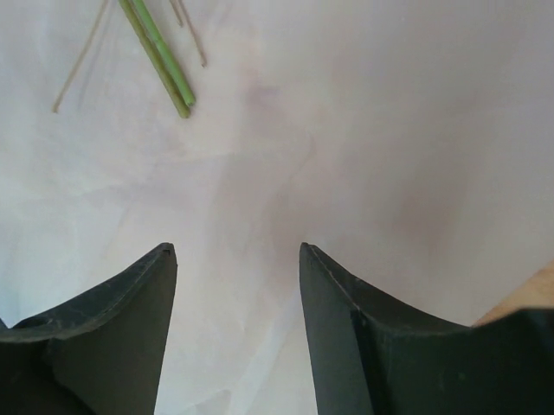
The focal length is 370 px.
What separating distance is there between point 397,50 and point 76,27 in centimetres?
19.0

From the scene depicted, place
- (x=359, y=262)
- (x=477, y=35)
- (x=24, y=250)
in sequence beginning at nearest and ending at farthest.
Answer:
(x=477, y=35) < (x=359, y=262) < (x=24, y=250)

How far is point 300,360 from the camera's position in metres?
0.199

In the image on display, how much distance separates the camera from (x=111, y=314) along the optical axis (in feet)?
0.244

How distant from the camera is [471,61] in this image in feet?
0.498

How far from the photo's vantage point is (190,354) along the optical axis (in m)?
0.225

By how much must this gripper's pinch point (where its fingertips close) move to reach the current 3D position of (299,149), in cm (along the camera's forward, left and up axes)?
(3.3, -3.2, 4.5)

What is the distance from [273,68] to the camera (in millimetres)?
179

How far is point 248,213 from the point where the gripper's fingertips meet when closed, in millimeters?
51

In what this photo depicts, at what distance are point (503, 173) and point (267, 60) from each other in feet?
0.368

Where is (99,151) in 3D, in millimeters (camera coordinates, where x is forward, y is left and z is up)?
(227, 114, 36)

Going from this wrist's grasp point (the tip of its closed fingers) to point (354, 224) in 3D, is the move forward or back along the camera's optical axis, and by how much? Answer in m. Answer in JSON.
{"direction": "forward", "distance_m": 0.030}

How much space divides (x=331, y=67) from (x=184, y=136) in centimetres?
8.6

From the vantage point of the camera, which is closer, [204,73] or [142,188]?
[204,73]

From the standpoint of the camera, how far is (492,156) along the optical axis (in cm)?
15.4

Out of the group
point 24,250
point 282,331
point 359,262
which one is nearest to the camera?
point 359,262

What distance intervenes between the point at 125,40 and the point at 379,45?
141 millimetres

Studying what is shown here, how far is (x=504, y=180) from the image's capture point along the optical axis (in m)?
0.155

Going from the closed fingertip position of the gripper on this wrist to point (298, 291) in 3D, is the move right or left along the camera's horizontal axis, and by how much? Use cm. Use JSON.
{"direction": "right", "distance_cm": 3.2}

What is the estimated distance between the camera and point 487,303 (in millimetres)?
164

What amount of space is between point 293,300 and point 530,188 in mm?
113

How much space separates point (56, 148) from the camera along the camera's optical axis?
9.45 inches

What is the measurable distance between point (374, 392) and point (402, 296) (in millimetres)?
116

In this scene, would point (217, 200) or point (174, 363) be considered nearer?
point (217, 200)

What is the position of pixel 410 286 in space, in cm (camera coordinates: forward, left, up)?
(17.4, -5.9, -3.6)

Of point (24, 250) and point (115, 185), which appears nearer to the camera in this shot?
point (115, 185)

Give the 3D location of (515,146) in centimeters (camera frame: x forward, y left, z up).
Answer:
(15.1, -9.1, 2.3)
